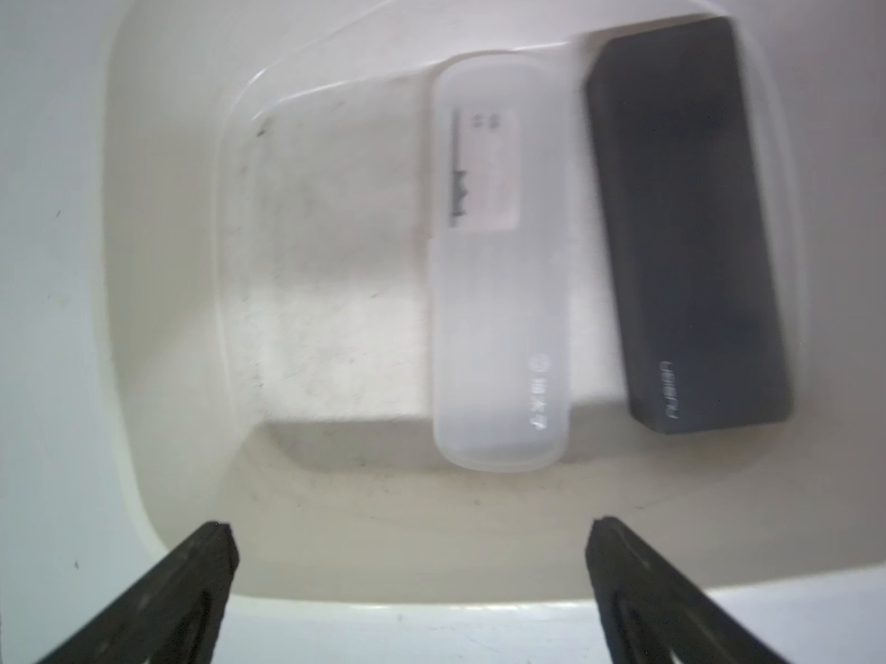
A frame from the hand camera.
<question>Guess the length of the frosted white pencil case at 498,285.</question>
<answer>236 mm</answer>
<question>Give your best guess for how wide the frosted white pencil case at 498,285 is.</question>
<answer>82 mm</answer>
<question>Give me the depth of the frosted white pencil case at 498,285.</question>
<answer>225 mm</answer>
